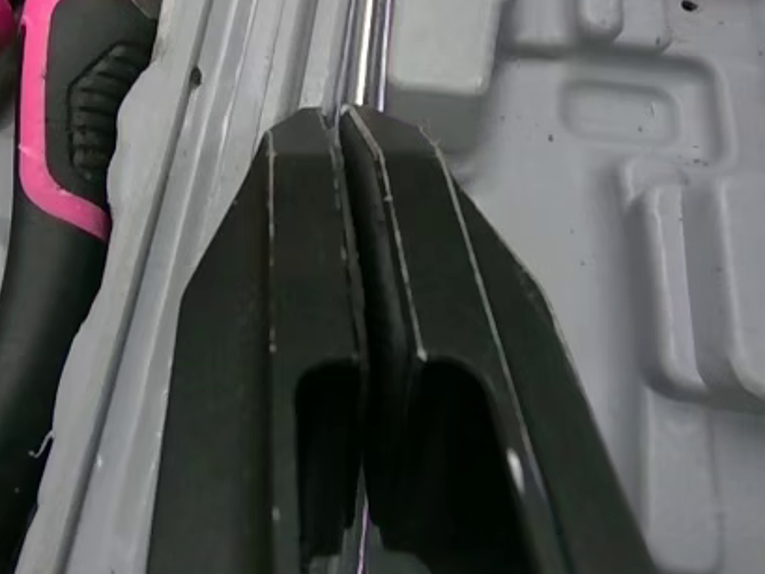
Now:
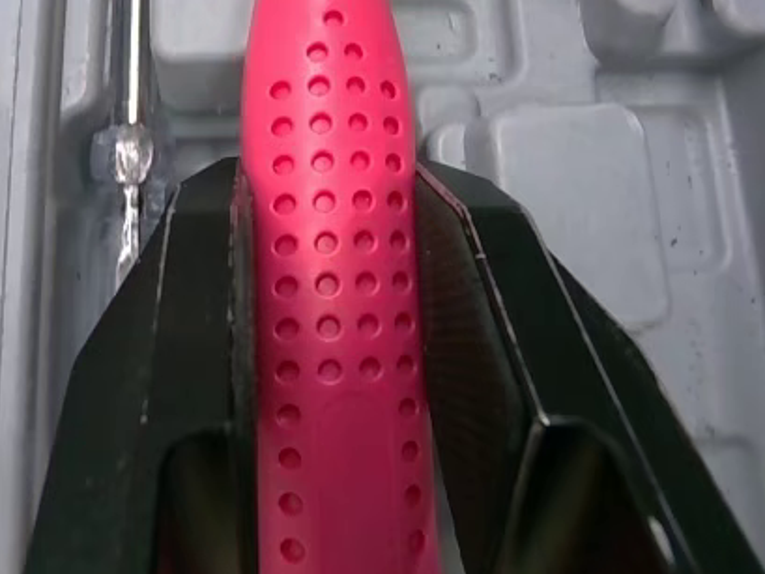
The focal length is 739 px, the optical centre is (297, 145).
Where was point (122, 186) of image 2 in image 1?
hidden
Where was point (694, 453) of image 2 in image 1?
on the gripper
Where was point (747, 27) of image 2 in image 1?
out of view
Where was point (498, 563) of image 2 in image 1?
on the gripper
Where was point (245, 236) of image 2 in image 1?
on the gripper
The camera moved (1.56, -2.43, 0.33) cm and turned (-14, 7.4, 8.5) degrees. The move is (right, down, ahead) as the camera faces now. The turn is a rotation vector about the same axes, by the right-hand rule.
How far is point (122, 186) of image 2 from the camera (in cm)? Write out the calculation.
In image 1: hidden, so can't triangulate
Estimated depth ≈ 10.1 cm
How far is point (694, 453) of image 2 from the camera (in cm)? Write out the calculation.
In image 1: it moves with the camera, so can't triangulate
Estimated depth ≈ 5.7 cm
